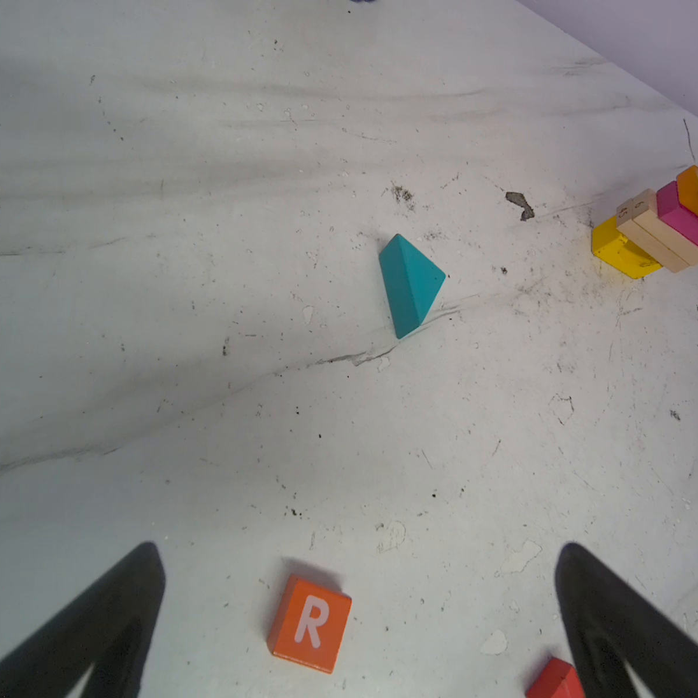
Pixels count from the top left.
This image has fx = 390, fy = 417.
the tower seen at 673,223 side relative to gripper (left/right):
Right.
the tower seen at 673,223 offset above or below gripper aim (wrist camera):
Up by 2.7 centimetres.
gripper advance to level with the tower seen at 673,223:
26.1 centimetres.
